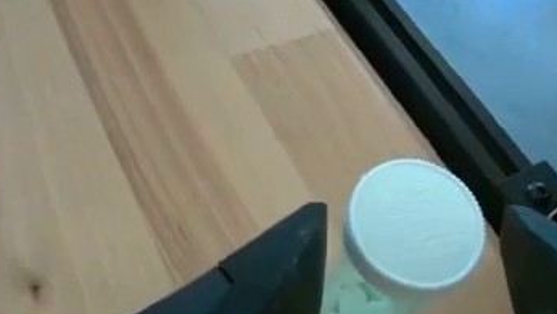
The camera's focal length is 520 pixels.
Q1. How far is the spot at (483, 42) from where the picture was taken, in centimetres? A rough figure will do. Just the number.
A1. 135

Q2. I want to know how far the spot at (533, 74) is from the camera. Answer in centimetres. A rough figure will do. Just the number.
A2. 128

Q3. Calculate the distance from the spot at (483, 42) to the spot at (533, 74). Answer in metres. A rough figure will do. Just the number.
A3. 0.16

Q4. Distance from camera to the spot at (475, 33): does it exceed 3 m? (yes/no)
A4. no

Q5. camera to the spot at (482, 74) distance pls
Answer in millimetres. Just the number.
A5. 1271

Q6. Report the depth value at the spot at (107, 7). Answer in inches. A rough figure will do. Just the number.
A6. 8

